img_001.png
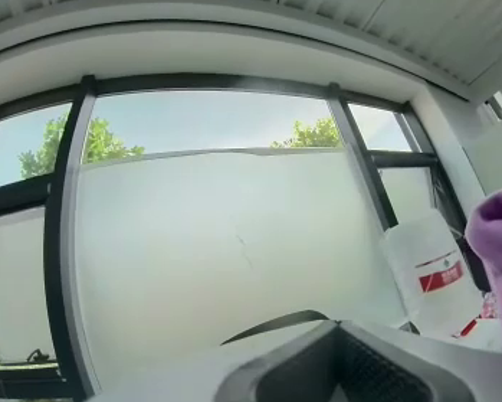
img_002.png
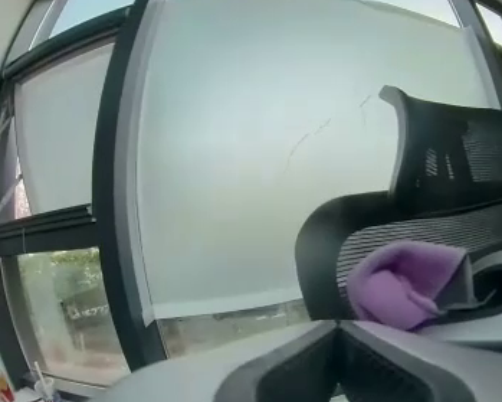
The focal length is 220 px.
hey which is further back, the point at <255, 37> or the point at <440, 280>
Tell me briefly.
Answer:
The point at <255, 37> is further.
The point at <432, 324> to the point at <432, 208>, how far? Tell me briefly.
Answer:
Close to 0.157 metres.
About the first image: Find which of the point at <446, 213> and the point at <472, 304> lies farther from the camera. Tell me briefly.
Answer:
The point at <446, 213> sits farther back.
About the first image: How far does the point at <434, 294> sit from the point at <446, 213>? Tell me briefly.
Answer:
approx 1.384 metres
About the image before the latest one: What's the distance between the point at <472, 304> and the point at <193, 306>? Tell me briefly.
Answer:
Close to 1.126 metres.
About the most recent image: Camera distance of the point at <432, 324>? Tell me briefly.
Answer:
Its depth is about 0.109 metres.
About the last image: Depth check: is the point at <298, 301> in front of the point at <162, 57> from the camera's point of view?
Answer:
Yep
